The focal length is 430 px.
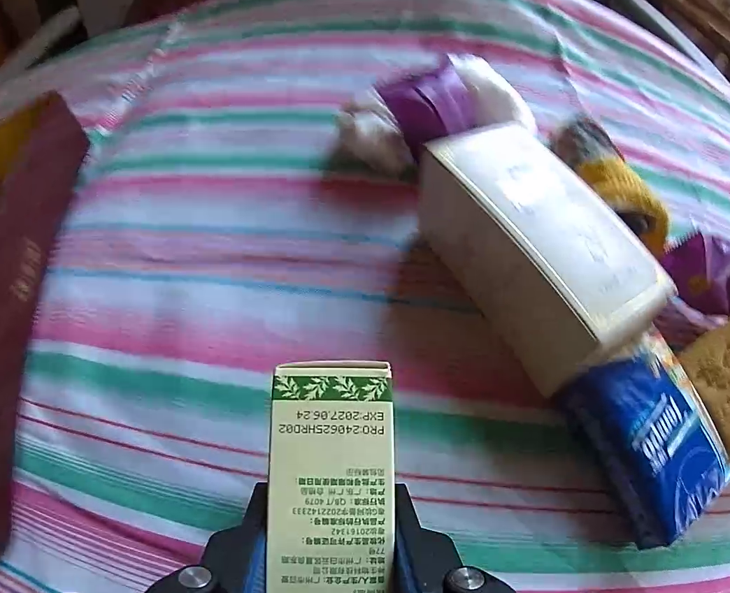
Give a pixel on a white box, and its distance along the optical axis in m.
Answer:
(535, 243), 0.152 m

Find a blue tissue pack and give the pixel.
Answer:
[654, 446]

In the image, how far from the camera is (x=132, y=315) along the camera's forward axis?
0.640ft

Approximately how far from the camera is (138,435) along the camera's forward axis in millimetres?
162

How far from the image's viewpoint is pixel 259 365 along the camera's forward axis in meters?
0.180

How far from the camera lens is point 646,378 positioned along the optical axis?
5.58 inches

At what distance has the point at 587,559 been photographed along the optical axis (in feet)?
0.436

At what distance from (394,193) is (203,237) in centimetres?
10.6

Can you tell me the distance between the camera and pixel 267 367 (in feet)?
0.589

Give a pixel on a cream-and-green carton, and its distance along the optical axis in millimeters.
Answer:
(332, 425), 103 millimeters

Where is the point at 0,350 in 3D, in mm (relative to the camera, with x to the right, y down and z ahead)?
(-191, 18, 166)

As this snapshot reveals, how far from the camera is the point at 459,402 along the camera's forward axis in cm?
17.1

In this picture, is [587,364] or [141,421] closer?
[587,364]

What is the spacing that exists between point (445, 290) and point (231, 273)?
10.4 centimetres

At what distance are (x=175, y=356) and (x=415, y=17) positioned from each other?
0.342 m

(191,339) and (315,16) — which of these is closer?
(191,339)

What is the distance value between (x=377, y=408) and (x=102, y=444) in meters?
0.138

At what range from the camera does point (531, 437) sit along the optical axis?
16.2 centimetres

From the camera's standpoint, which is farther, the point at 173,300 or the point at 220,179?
the point at 220,179

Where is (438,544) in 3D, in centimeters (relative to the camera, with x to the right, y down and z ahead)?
(1.8, 5.5, 8.4)
